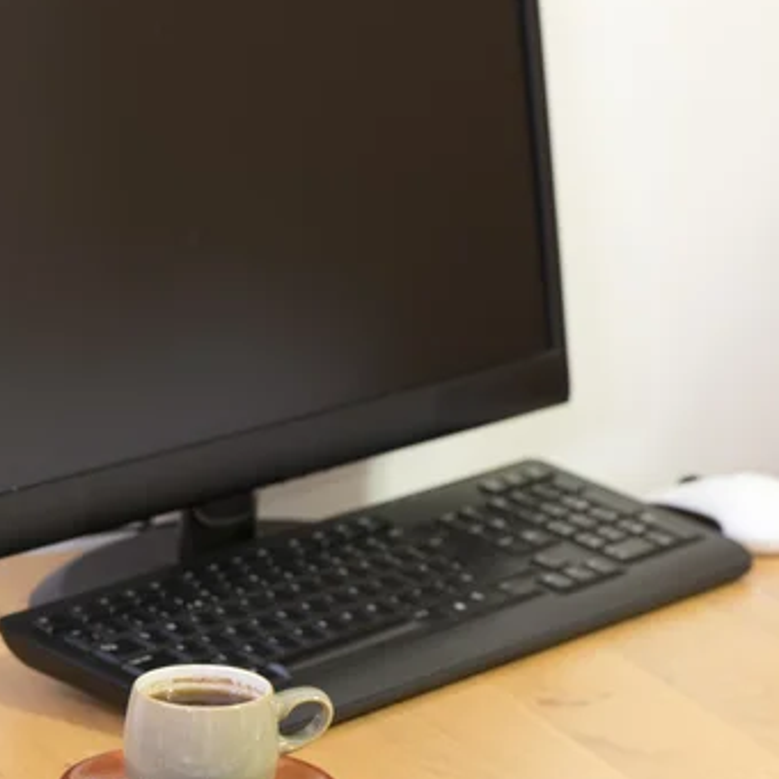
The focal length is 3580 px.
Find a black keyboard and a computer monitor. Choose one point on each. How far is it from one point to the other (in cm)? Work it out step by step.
Black keyboard: at (390, 592), depth ≈ 178.7 cm
Computer monitor: at (191, 182), depth ≈ 175.8 cm
Gap in the image plane ≈ 22.5 cm
Depth gap = 178.7 − 175.8 = 2.9 cm
Straight-line distance = √(gap in the image plane² + depth gap²) = √(22.5² + 2.9²) = 22.7 cm
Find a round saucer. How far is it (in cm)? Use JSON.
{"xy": [117, 773], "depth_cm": 160.8}
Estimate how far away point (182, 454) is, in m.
1.772
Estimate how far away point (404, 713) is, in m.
1.695
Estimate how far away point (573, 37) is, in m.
2.058
